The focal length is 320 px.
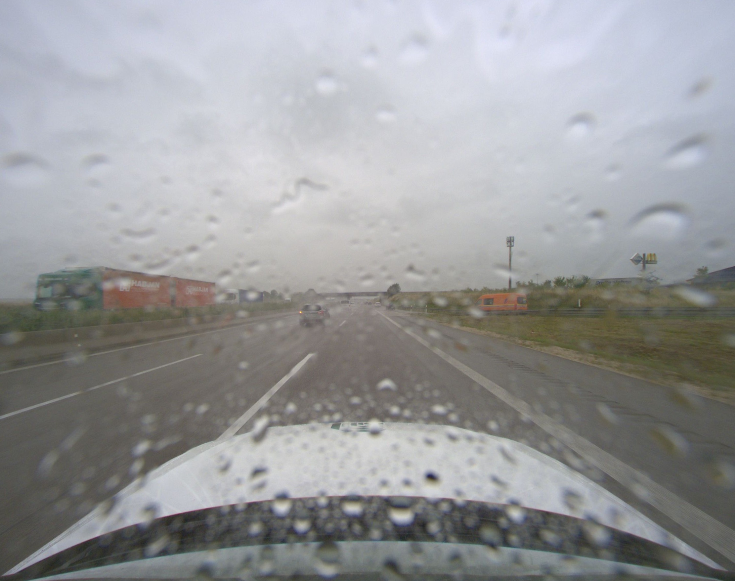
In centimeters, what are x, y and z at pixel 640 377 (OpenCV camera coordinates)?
(527, 168, 643)

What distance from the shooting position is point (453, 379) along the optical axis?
20.9 ft

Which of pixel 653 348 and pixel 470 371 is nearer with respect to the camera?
pixel 470 371

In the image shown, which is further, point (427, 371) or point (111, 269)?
point (111, 269)

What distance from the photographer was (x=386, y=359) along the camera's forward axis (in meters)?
8.44

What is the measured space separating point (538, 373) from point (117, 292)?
25.6m

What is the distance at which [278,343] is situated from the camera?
38.6ft

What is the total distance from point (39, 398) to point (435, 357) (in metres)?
8.11

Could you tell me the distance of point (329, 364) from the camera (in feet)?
25.9

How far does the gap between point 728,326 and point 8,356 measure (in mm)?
26839

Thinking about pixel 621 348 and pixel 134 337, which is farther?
pixel 134 337

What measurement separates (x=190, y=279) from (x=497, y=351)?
30405 mm

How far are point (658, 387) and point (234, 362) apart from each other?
876cm

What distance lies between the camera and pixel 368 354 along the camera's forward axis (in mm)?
9232

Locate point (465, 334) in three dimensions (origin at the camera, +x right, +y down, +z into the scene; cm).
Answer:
(437, 198, 1466)

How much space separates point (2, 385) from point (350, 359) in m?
7.39

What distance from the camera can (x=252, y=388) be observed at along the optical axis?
5.68 meters

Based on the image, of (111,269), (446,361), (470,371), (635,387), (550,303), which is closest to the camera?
(635,387)

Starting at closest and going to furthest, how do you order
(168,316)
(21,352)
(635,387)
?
1. (635,387)
2. (21,352)
3. (168,316)

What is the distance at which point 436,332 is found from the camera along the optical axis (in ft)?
52.6

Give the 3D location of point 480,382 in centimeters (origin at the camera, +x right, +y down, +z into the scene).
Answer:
(215, 175, 621)

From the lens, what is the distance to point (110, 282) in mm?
20876

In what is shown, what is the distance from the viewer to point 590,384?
19.1 ft
